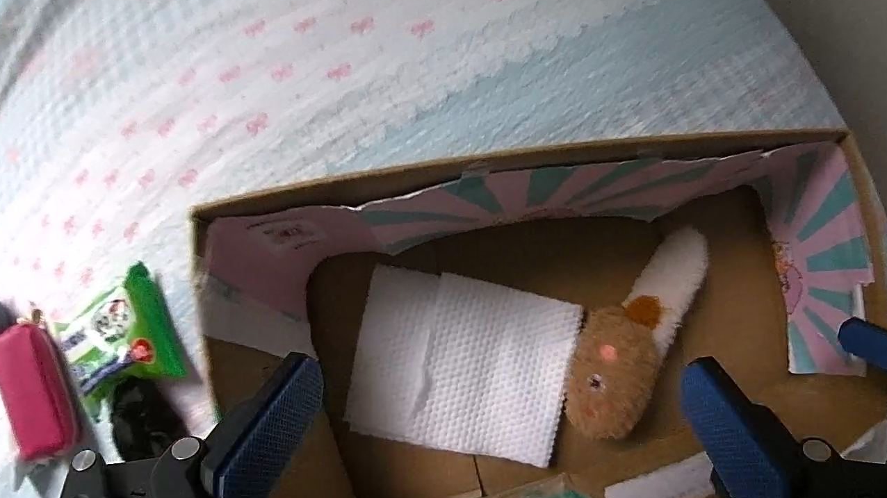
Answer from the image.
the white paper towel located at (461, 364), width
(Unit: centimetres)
I'd put it at 11 centimetres.
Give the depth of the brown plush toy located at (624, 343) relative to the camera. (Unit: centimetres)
Around 21 centimetres.
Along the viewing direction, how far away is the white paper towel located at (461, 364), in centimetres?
Close to 21 centimetres.
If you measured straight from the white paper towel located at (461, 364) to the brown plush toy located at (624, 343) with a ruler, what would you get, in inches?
It comes to 3 inches.
